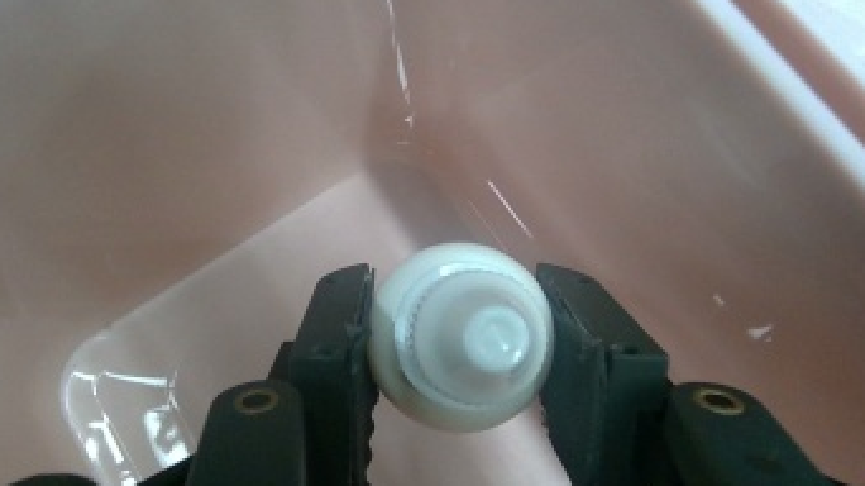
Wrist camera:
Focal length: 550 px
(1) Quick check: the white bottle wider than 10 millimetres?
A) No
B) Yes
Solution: B
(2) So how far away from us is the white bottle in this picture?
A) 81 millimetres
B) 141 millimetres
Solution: A
